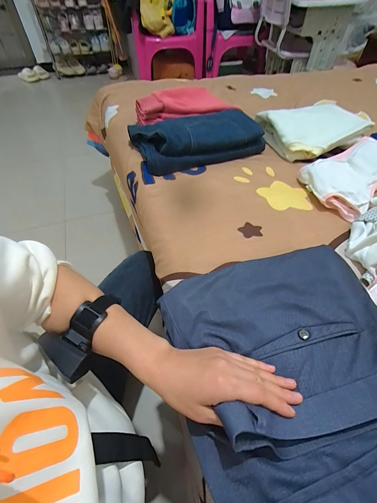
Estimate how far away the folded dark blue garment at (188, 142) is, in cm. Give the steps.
Edge pixels: (137, 150), (262, 130)
Real size ~ 33.9 cm
Apparent size = sqrt((262 - 137)**2 + (150 - 130)**2) = 127 px
Focal length ~ 240 px
Depth = focal length * real size / apparent size = 240 * 33.9 / 127 = 64.1 cm
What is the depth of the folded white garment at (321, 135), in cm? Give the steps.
Edge pixels: (265, 141), (374, 122)
Real size ~ 31.0 cm
Apparent size = sqrt((374 - 265)**2 + (141 - 122)**2) = 111 px
Depth = focal length * real size / apparent size = 240 * 31.0 / 111 = 67.0 cm
